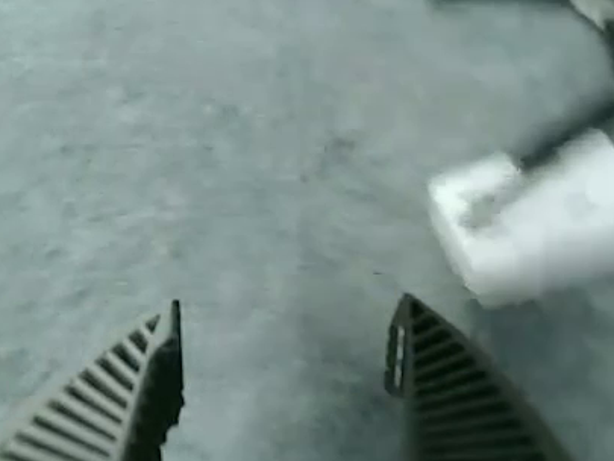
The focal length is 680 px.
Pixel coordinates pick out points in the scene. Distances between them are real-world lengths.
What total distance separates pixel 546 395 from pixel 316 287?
67mm

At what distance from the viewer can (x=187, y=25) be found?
0.917 ft

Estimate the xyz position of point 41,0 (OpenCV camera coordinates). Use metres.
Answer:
(-0.128, -0.111, 0.318)

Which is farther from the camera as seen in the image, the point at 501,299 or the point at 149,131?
the point at 149,131

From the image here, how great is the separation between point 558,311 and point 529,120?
6.2cm

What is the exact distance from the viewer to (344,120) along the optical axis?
0.233m

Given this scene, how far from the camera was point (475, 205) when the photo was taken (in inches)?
7.13

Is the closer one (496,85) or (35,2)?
(496,85)

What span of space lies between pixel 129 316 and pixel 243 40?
118 millimetres

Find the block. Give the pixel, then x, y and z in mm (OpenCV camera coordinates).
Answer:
(548, 219), at (59, -3, 175)

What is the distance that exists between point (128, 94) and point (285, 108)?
2.77 inches

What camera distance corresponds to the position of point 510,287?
0.189 m

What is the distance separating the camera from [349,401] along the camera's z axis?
0.187 metres

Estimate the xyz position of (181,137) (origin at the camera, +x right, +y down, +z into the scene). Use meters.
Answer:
(-0.047, -0.035, 0.250)

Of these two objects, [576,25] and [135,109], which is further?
[135,109]

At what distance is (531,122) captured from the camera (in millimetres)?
213

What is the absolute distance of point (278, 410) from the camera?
191 mm

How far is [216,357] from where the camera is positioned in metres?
0.203
